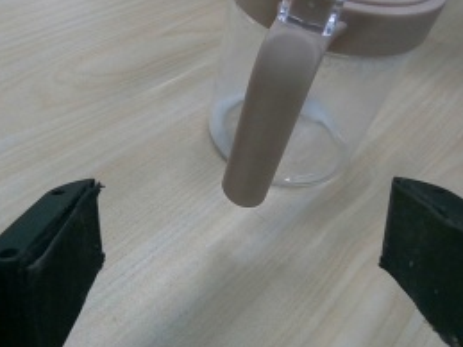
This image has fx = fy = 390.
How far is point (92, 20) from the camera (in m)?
0.26
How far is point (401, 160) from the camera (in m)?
0.21
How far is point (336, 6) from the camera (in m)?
0.10
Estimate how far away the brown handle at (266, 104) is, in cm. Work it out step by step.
True size: about 1.6 cm
Edges: (246, 95), (295, 118)
Size in the image = sqrt((295 - 246)^2 + (118 - 95)^2) = 54 px
Distance = focal length * true size / size in the image = 390 * 1.6 / 54 = 11.6 cm
